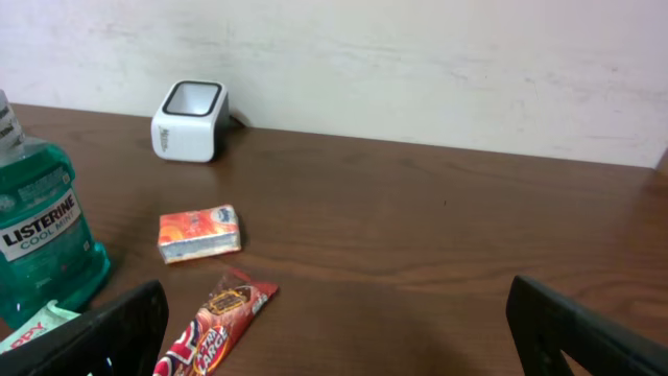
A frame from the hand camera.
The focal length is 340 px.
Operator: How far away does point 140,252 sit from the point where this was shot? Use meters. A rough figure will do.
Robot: about 0.33 m
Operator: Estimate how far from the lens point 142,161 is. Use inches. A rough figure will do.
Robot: about 19 in
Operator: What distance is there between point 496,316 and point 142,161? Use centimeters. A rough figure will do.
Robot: about 47 cm
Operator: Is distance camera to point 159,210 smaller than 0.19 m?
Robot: no
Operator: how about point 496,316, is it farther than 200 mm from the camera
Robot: yes
